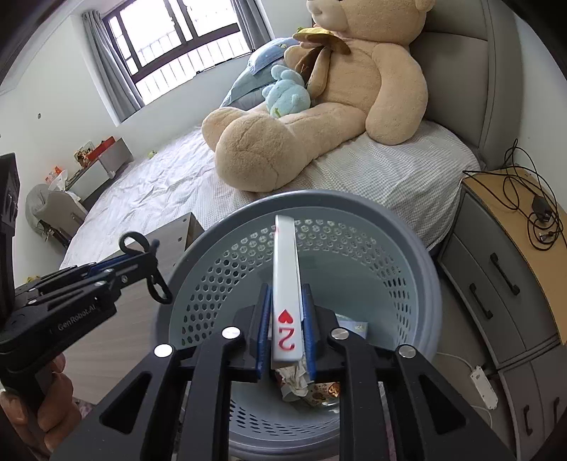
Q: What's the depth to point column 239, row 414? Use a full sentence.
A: As far as I can tell, point column 239, row 414 is 16.4 cm from the camera.
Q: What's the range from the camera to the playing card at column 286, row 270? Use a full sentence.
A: From the lens, the playing card at column 286, row 270 is about 12.2 cm away.
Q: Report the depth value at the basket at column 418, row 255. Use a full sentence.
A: The distance between the lens and the basket at column 418, row 255 is 14.3 cm.
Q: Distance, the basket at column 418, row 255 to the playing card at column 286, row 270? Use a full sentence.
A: Taking depth into account, the basket at column 418, row 255 and the playing card at column 286, row 270 are 10.3 cm apart.
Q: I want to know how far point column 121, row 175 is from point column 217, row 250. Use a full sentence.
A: A string stretched from point column 121, row 175 to point column 217, row 250 would measure 166.1 cm.
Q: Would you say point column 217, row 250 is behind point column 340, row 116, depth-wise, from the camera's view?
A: No
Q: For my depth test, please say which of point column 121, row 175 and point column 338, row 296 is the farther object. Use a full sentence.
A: Depth comparison of point column 121, row 175 and point column 338, row 296: the farther is point column 121, row 175.
